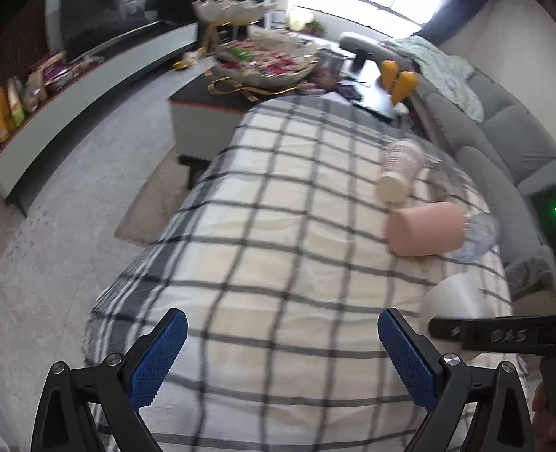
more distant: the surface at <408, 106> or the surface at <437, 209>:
The surface at <408, 106>
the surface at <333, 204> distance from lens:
30.6 cm
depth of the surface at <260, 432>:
15.1 cm
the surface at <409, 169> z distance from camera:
30.4 cm
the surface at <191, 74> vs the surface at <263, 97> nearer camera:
The surface at <263, 97>
